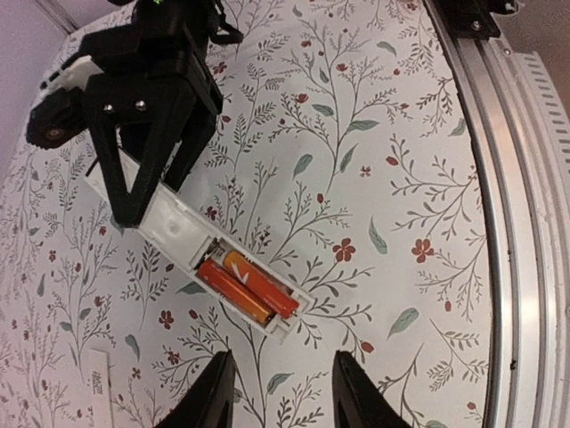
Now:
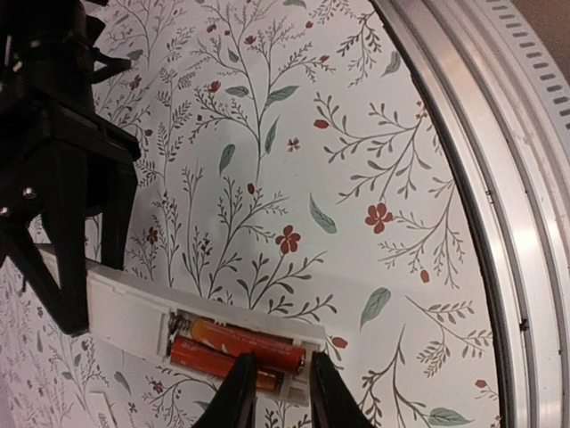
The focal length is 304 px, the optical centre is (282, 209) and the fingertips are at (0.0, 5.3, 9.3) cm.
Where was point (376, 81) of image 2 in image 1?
[443, 139]
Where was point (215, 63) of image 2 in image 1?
[306, 78]
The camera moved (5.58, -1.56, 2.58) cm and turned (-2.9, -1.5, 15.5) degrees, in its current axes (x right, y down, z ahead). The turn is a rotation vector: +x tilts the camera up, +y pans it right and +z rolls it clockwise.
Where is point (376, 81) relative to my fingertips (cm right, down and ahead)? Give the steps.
Match in image 1: (443, 139)
Lens distortion: too large to triangulate
Estimated depth ≈ 20.8 cm
Right of the camera ≈ 7.1 cm
Down from the camera ≈ -9.6 cm
Offset = (right, down, depth) − fingertips = (7.1, -9.6, 20.8) − (0.0, 5.3, 9.3) = (7.1, -14.9, 11.5) cm
Is that point where the fingertips would close? no
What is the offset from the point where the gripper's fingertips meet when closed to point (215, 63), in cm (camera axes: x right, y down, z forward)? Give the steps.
Match in image 1: (306, 78)
Lens distortion: too large to triangulate
Estimated depth ≈ 26.0 cm
Right of the camera ≈ -6.3 cm
Down from the camera ≈ -13.7 cm
Offset = (right, down, depth) − fingertips = (-6.3, -13.7, 26.0) − (0.0, 5.3, 9.3) = (-6.3, -19.0, 16.7) cm
Is that point where the fingertips would close? no
